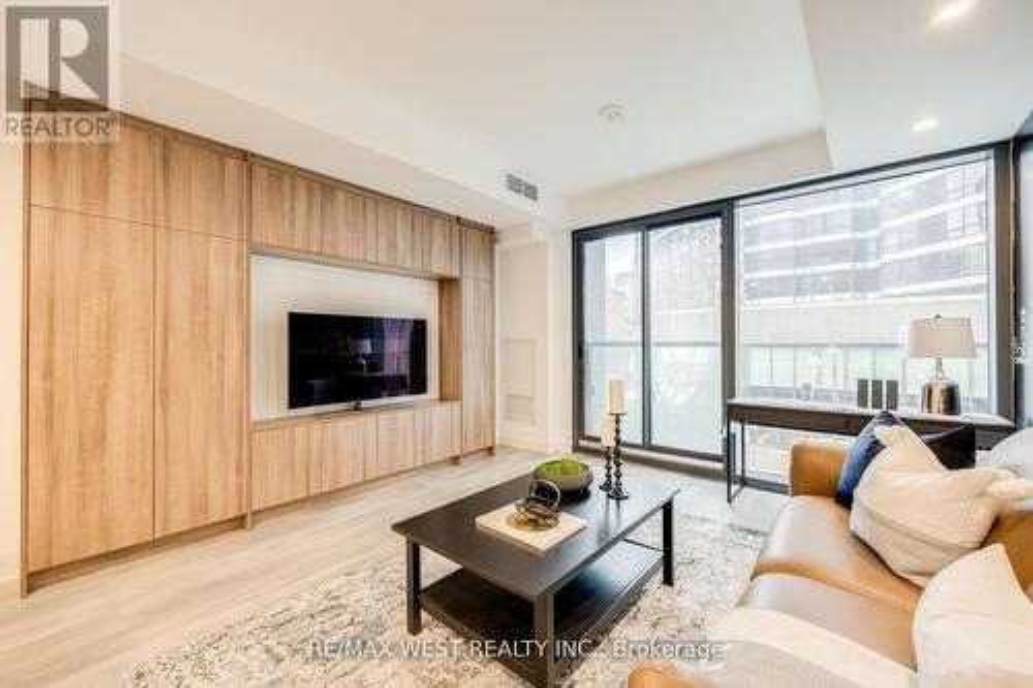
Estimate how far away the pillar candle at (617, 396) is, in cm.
214.0
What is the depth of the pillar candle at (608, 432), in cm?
219.5
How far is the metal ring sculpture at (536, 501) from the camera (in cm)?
182.7
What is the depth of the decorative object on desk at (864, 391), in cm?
298.4
